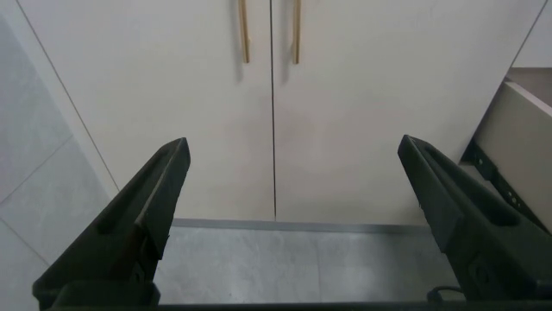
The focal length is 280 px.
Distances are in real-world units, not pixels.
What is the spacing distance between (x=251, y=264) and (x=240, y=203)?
186 mm

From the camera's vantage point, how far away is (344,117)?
56.8cm

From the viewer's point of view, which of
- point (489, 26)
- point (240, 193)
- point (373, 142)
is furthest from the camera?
point (240, 193)

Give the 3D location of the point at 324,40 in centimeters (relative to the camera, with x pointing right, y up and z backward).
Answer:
(8.3, 19.4, -47.0)

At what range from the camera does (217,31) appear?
1.525 ft

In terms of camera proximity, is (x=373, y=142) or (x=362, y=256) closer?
(x=373, y=142)

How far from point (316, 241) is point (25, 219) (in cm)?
68.3

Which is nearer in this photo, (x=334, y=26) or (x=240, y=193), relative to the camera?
(x=334, y=26)

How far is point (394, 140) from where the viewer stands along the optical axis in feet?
1.963

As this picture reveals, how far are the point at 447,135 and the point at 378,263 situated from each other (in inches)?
16.18

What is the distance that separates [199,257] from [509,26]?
0.852 metres

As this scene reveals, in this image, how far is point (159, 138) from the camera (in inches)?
24.08

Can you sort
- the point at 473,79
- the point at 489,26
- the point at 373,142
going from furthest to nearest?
the point at 373,142
the point at 473,79
the point at 489,26

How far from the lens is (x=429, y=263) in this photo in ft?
2.620

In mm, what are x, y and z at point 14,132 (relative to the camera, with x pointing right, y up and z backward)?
(-450, 42, -487)

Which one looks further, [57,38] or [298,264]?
[298,264]

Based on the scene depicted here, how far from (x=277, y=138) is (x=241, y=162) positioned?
110 millimetres

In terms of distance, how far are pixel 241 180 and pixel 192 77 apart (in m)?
0.276

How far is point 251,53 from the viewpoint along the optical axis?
48.9 centimetres

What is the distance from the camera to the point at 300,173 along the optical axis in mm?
674

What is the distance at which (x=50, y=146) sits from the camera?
55.7cm

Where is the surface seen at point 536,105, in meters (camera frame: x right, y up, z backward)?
(0.426, 0.083, -0.457)

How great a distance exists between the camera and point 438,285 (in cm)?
75.9
